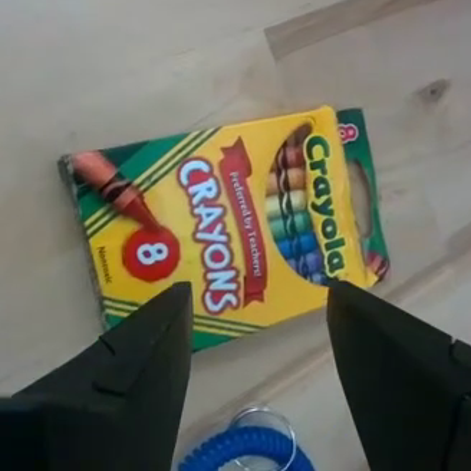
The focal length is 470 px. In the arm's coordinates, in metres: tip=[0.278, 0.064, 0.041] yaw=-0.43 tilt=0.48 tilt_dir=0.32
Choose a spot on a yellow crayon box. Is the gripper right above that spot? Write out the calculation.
Yellow crayon box: at (226, 227)
Where the gripper would land: (205, 271)
Offset right in the picture ≈ 0.008 m
Offset up in the picture ≈ 0.015 m
Picture right, in the arm's axes = (cos(yaw), sin(yaw)) = (cos(-0.43), sin(-0.43)) = (0.909, -0.417)
Picture up, in the arm's axes = (-sin(yaw), cos(yaw)) = (0.417, 0.909)
Move = offset right · picture right + offset up · picture up = 0.008 · (0.909, -0.417) + 0.015 · (0.417, 0.909) = (0.014, 0.010) m
Goal = tip + move = (0.278, 0.064) + (0.014, 0.010) = (0.292, 0.074) m
Distance to move = √(0.014² + 0.010²) = 0.017 m
Lined up (within 0.02 m)? 0.017 < 0.02, so yes
